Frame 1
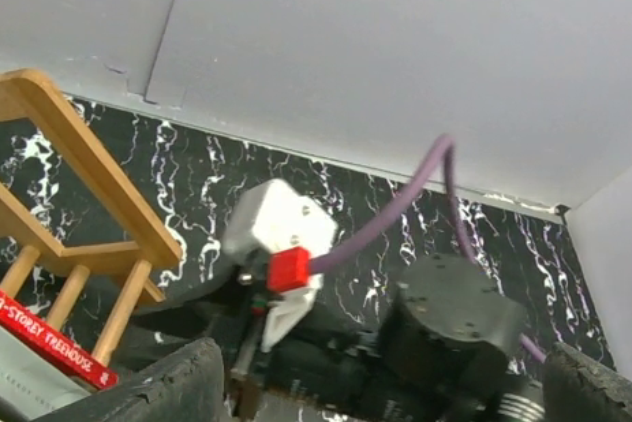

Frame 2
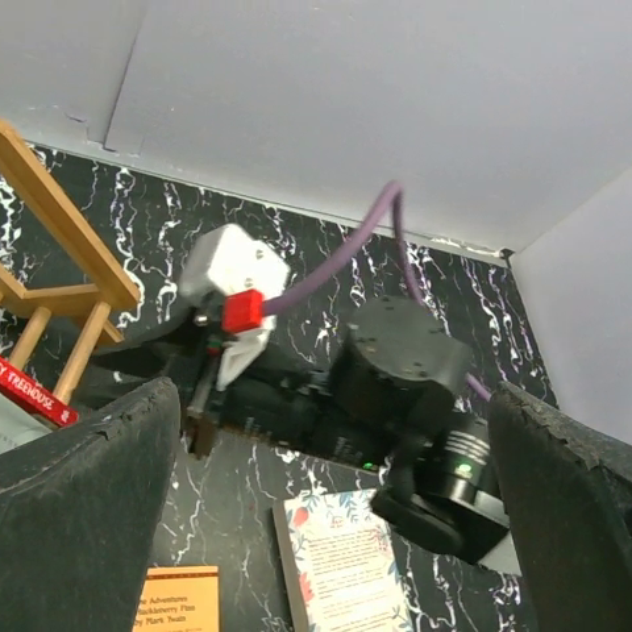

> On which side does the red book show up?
left
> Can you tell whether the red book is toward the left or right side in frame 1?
left
